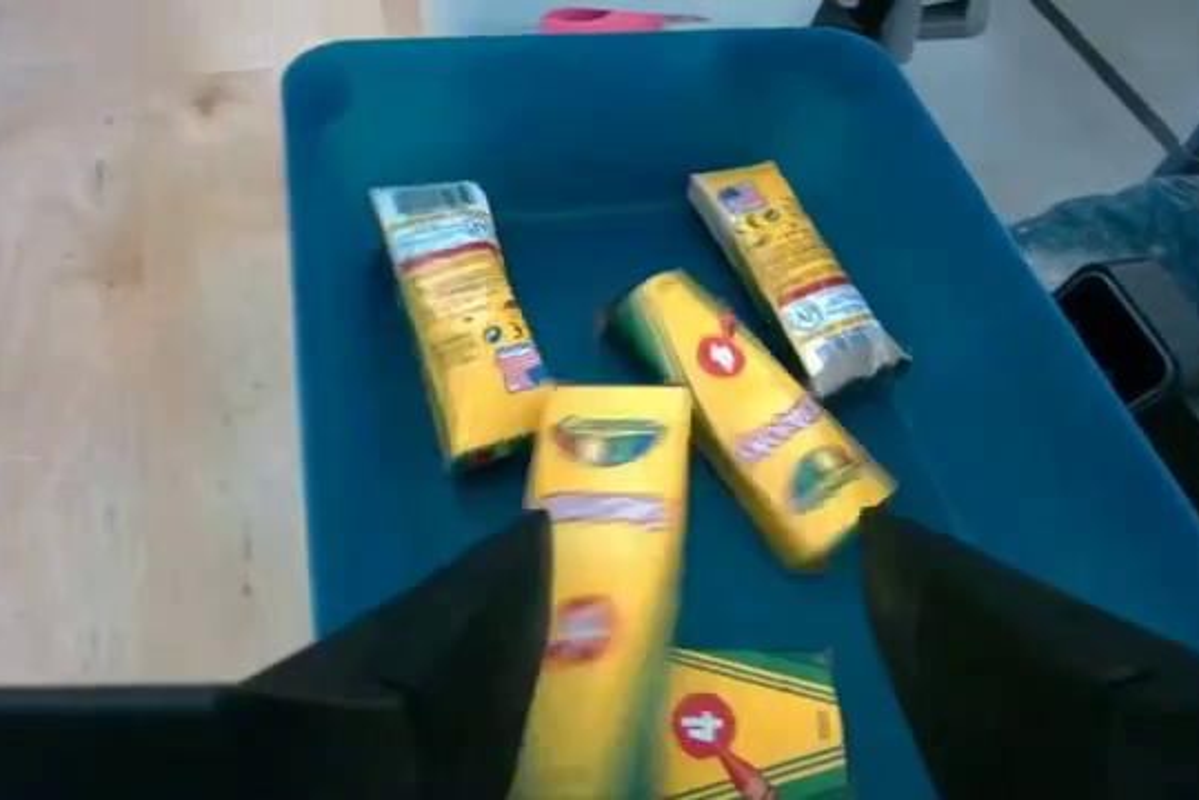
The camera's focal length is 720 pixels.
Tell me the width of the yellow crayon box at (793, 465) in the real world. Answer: 0.037 m
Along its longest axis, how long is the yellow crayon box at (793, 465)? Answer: 0.096 m
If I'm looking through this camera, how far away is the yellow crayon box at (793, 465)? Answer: 0.206 m
